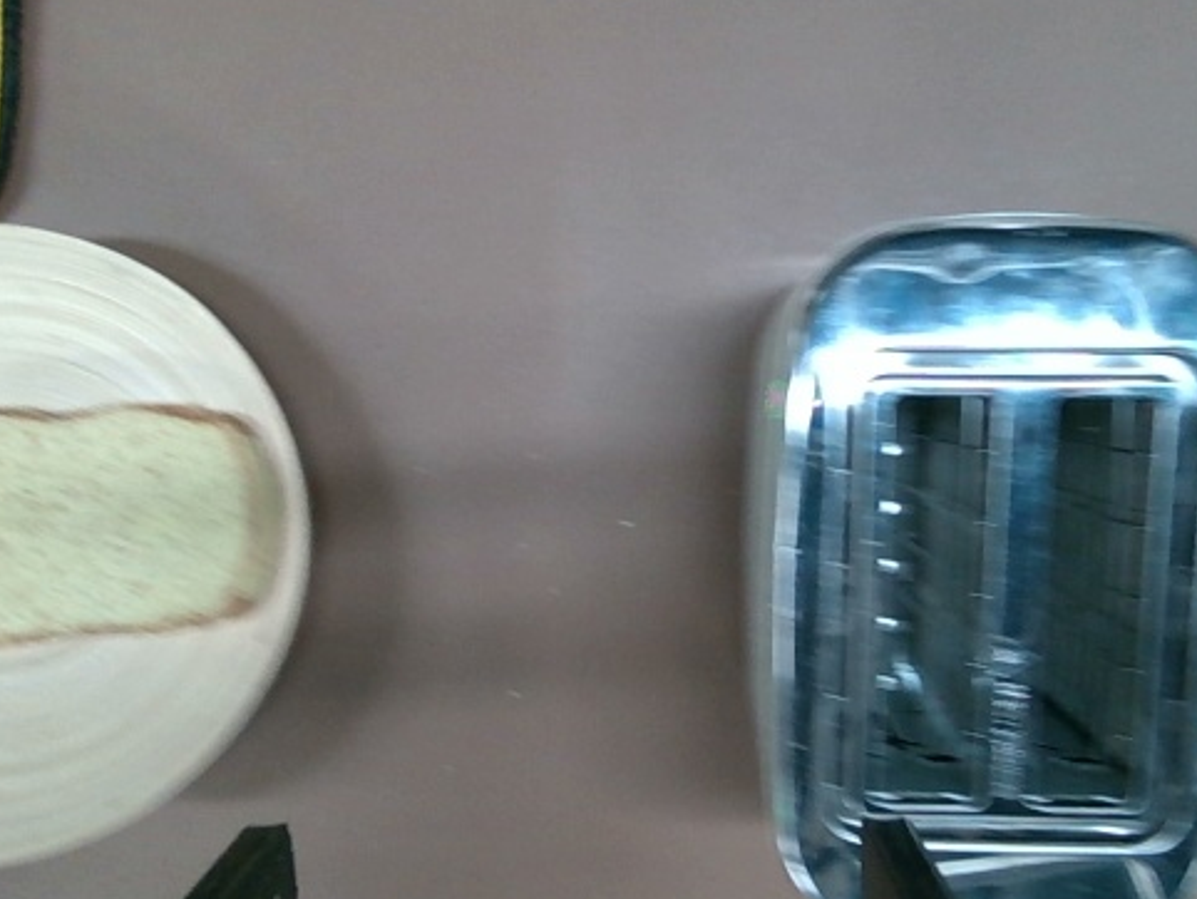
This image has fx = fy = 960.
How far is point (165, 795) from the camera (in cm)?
49.6
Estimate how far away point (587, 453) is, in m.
0.493
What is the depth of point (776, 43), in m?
0.466
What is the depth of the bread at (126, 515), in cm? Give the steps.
Physical size ≈ 11.7 cm
Opposite edges: (125, 406), (129, 631)
Size in the image = √((129 − 125)² + (631 − 406)²) = 225 px
Depth = focal length × physical size ÷ size in the image = 960 × 11.7 ÷ 225 = 49.9 cm
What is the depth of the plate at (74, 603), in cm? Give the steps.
Physical size ≈ 31.0 cm
Opposite edges: (74, 239), (74, 845)
Size in the image = 845 − 239 = 606 px
Depth = focal length × physical size ÷ size in the image = 960 × 31.0 ÷ 606 = 49.1 cm
